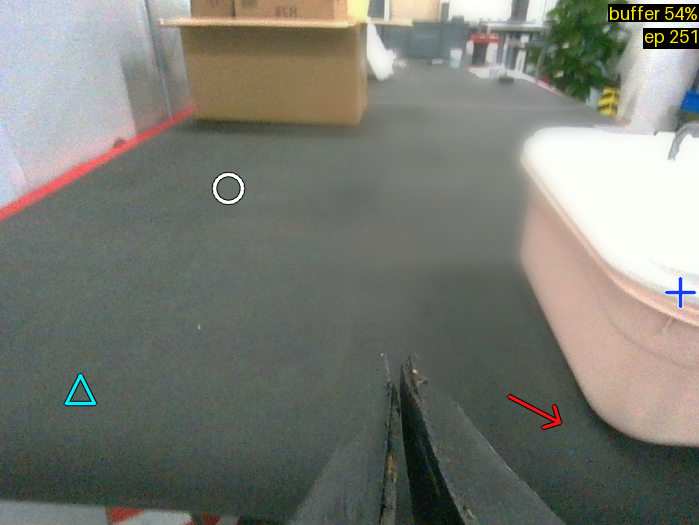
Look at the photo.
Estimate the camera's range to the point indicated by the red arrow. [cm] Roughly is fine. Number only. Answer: 35
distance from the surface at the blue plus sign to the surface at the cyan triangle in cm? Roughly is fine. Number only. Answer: 45
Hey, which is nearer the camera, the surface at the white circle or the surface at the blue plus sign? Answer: surface at the blue plus sign
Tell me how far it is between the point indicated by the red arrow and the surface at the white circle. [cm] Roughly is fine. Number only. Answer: 65
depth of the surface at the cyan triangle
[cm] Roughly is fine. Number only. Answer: 38
